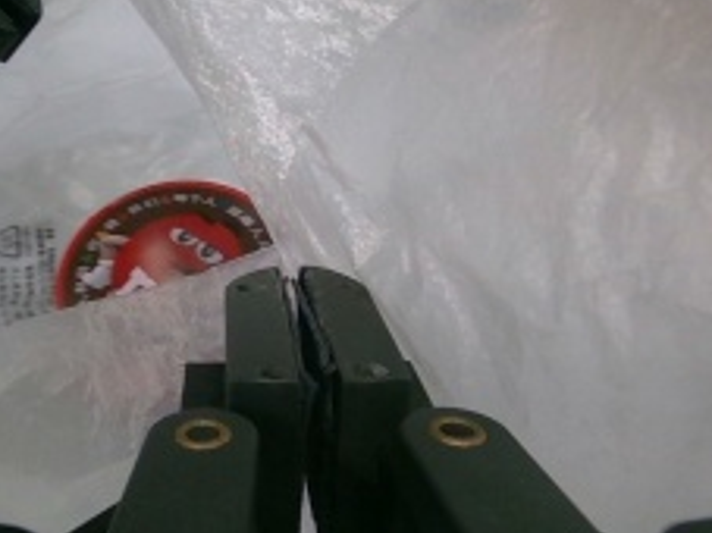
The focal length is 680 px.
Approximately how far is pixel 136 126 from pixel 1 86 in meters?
0.077

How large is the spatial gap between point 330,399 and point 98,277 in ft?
0.371

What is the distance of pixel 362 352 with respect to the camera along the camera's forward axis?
0.272 ft

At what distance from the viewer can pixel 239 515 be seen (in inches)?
2.24

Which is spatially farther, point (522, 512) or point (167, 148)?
point (167, 148)

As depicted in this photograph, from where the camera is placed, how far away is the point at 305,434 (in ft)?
0.263

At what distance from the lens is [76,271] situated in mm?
173

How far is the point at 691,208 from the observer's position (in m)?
0.292

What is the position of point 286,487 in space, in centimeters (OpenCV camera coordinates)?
(-0.8, 2.5, 7.7)

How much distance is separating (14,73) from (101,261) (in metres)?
0.206

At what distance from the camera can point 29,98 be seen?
0.317 m

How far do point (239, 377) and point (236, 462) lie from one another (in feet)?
0.047

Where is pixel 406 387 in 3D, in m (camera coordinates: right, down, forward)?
(0.005, 0.014, 0.079)

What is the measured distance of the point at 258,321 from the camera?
91 mm

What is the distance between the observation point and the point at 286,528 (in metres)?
0.077

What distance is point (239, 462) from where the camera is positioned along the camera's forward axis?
6.4cm

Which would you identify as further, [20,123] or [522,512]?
[20,123]

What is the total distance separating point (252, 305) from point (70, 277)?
9.7 cm

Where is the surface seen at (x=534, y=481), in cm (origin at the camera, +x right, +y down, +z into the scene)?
(1.6, 2.0, 6.6)

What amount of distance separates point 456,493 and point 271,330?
0.035 m
